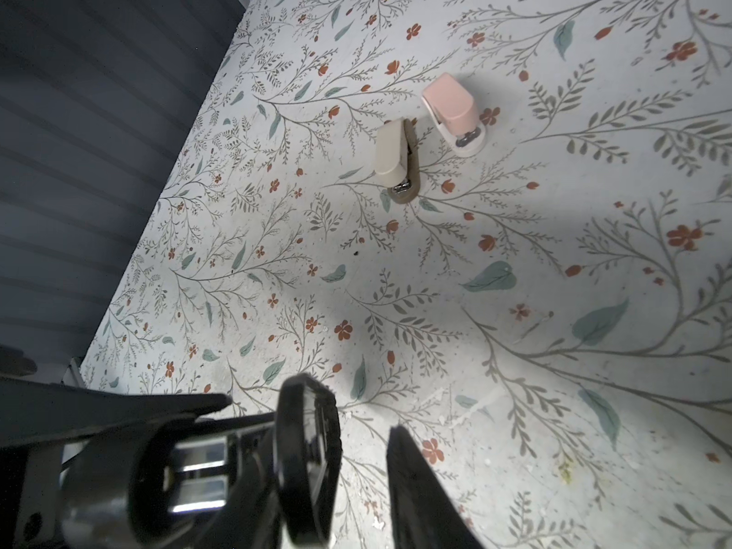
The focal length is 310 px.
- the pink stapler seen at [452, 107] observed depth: 22 cm
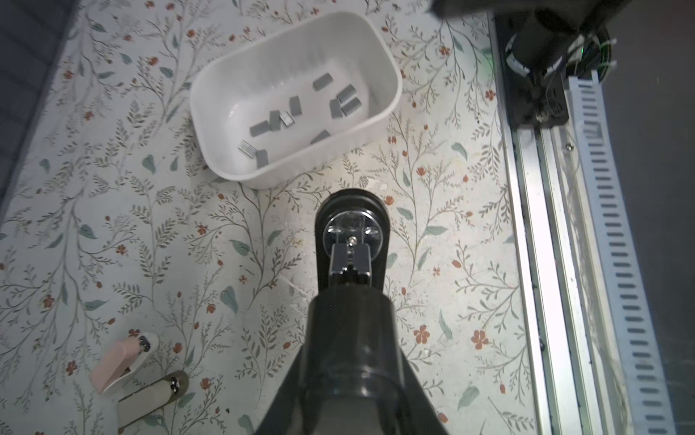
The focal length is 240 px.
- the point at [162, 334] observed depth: 30 cm
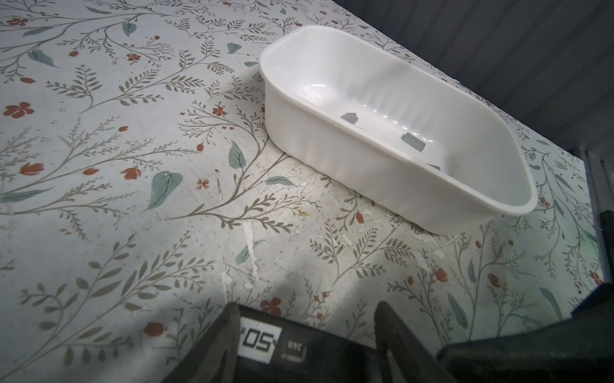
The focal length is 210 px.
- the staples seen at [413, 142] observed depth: 27 cm
